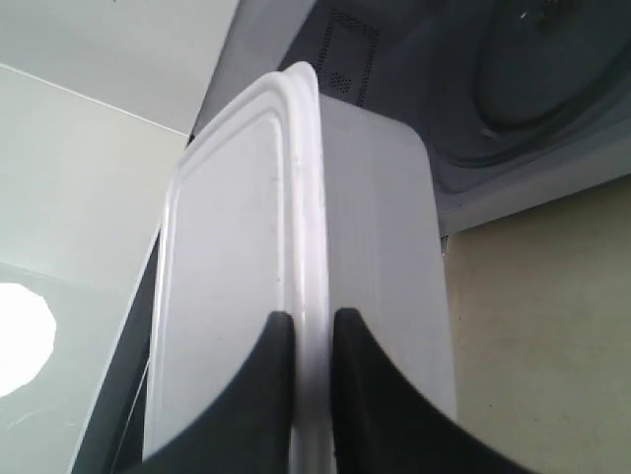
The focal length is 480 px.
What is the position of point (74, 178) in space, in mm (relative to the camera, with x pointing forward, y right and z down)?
(951, -465, -75)

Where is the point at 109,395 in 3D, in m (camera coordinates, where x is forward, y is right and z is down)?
(0.321, -0.133, 0.117)

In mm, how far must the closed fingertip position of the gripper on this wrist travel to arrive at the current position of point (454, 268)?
346

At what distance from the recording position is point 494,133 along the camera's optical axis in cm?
35.8

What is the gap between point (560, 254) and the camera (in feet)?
1.110

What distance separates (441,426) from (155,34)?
796mm

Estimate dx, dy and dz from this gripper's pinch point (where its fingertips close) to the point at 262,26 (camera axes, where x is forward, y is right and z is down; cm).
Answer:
(11.6, -2.6, -12.6)

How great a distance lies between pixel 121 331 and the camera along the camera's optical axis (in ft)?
1.088

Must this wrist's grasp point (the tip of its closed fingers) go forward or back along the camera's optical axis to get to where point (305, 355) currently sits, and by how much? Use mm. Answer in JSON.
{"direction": "back", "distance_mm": 27}

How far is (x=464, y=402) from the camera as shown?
37.8 cm

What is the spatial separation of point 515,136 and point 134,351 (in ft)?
0.978

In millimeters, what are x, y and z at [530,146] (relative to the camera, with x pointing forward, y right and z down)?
(322, 143, -46)

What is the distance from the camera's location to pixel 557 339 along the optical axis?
12.52 inches

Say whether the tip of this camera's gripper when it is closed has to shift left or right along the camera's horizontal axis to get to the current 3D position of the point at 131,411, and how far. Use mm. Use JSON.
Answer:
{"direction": "left", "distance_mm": 122}

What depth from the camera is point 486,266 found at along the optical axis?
404 mm

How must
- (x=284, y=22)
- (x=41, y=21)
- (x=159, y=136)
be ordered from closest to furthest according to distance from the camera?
1. (x=284, y=22)
2. (x=41, y=21)
3. (x=159, y=136)

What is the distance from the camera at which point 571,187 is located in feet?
1.013

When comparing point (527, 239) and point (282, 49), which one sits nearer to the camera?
point (282, 49)

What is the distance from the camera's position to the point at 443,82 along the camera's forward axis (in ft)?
1.537

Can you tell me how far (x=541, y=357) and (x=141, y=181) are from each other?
0.865 meters

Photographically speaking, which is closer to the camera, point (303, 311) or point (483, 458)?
point (483, 458)

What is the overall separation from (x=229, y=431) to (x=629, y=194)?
0.317 m

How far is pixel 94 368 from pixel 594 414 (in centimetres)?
85.4

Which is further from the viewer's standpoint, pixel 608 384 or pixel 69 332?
pixel 69 332

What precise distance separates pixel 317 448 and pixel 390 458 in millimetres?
46

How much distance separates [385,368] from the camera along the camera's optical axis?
8.8 cm

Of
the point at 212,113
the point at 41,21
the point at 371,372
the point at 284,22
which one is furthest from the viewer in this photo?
the point at 41,21
